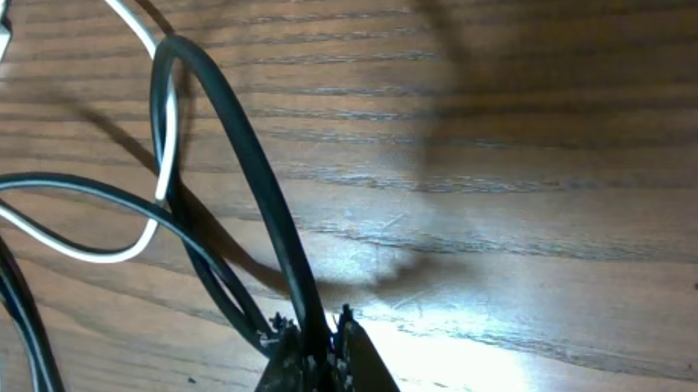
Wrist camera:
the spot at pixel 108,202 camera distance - 0.16 m.
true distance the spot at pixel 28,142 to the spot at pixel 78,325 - 0.07 m.
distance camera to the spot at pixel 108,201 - 0.16 m.
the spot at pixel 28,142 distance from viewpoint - 0.17 m.
